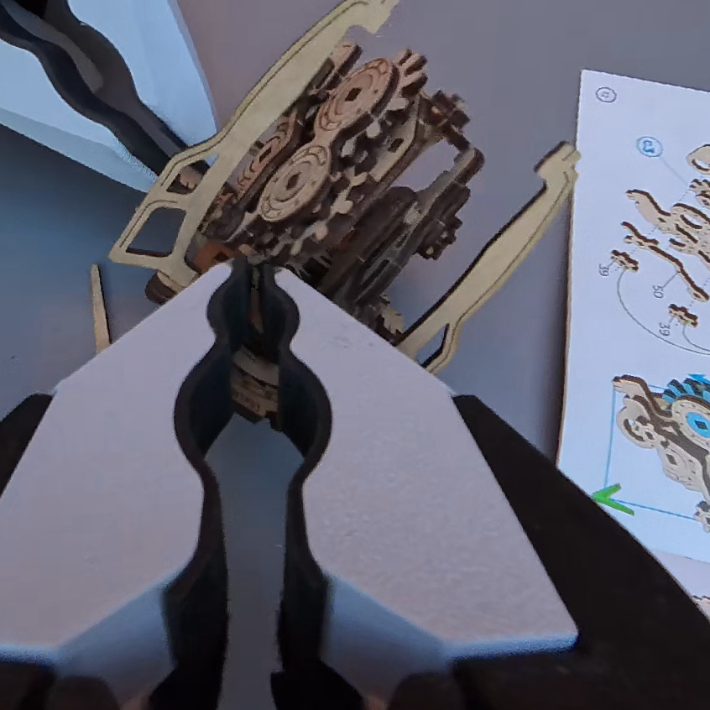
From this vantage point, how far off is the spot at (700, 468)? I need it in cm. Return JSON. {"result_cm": 19.0}
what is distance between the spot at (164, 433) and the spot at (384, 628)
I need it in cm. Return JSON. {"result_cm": 3.7}
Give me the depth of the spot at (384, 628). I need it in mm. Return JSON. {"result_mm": 69}
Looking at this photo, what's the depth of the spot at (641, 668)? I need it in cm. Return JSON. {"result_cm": 6.8}
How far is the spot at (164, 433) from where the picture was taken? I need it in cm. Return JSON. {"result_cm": 8.7}
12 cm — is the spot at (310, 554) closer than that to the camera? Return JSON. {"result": true}
